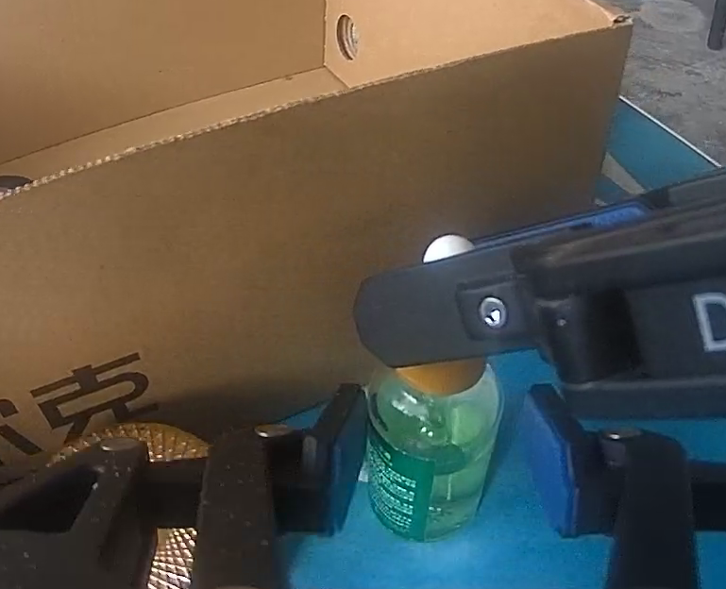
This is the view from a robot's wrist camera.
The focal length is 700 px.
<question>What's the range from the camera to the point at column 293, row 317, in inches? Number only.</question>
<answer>7.7</answer>
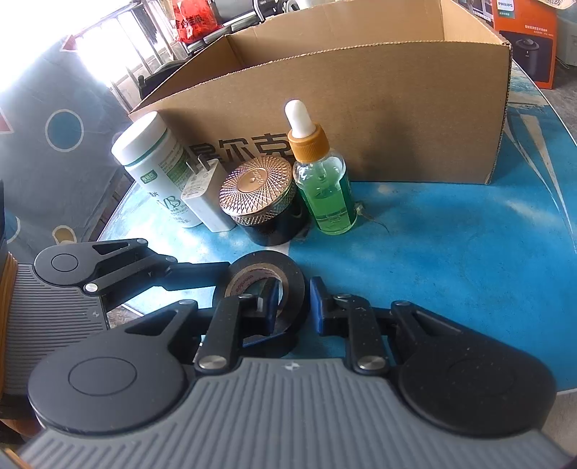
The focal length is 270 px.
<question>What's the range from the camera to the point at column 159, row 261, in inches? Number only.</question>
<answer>6.2</answer>
